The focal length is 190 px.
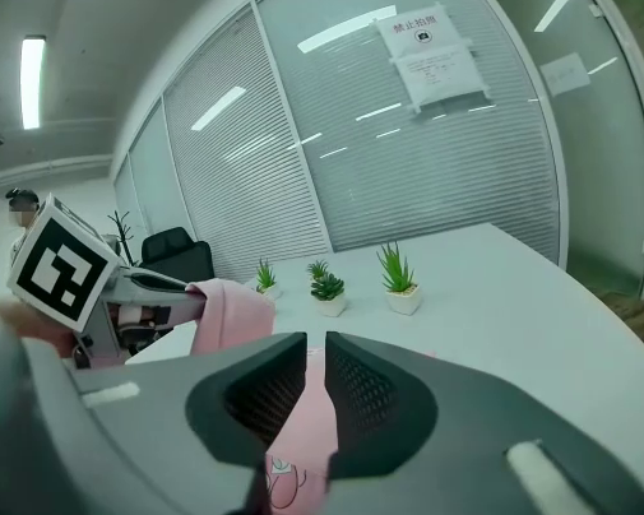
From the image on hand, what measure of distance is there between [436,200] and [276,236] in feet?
2.68

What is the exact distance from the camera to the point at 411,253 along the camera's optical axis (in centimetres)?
59.3

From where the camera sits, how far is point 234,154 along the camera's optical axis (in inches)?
38.31

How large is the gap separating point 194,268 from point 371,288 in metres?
1.21

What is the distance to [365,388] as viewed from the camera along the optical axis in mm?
79

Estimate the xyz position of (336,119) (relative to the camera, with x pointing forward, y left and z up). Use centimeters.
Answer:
(72.3, -6.5, 60.5)

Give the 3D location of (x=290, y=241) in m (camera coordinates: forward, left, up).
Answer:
(1.031, 0.173, 0.086)

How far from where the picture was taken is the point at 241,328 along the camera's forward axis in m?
0.21

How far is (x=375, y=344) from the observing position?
0.10 metres

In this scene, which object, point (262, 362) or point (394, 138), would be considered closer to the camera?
point (262, 362)

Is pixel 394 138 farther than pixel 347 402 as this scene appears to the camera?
Yes

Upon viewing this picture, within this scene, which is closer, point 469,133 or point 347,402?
point 347,402

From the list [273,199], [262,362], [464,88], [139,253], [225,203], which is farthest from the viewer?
[139,253]

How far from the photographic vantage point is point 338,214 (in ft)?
2.90

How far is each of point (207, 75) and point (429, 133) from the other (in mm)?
1412

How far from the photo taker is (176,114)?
41.05 inches

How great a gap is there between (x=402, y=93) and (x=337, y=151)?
1.212ft

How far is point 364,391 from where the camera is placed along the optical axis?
0.08 meters

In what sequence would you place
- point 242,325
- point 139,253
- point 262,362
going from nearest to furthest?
point 262,362, point 242,325, point 139,253

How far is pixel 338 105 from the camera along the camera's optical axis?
2.275 ft

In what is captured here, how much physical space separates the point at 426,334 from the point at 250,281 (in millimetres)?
755

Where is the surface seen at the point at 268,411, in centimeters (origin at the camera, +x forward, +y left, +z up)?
(7.5, 2.4, -7.1)

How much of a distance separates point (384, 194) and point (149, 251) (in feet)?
4.58
